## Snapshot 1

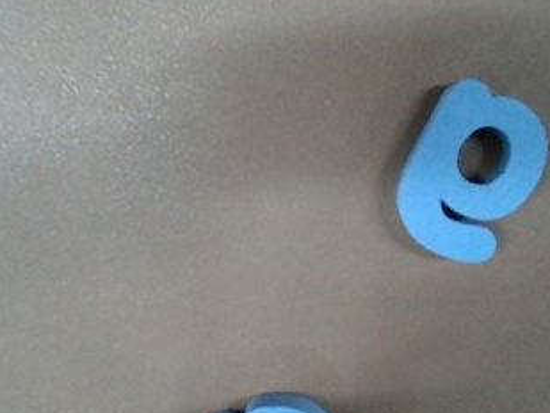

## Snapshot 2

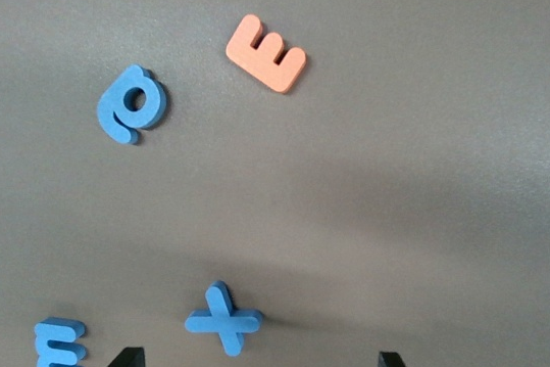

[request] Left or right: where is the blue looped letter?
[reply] left
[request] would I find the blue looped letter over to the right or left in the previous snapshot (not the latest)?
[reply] right
